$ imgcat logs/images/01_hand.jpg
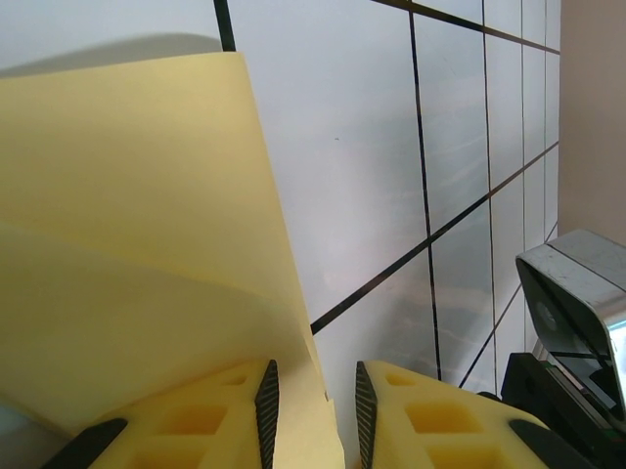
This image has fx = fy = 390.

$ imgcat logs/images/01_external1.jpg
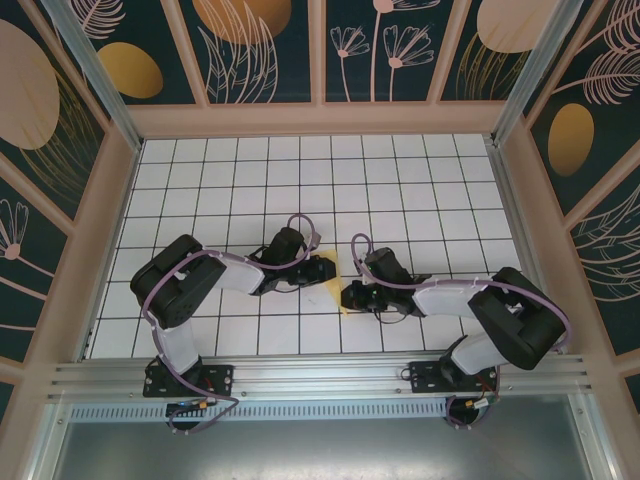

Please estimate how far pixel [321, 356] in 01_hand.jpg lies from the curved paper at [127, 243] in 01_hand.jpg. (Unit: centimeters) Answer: 7.2
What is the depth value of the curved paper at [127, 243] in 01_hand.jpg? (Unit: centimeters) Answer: 7.3
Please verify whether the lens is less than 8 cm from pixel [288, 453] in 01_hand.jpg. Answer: No
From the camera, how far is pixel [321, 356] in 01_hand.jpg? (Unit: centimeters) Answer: 12.2
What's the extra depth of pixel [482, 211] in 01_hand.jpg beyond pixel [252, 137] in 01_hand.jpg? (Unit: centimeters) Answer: 14.8
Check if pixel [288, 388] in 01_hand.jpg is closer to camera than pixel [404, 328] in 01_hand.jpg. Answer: Yes
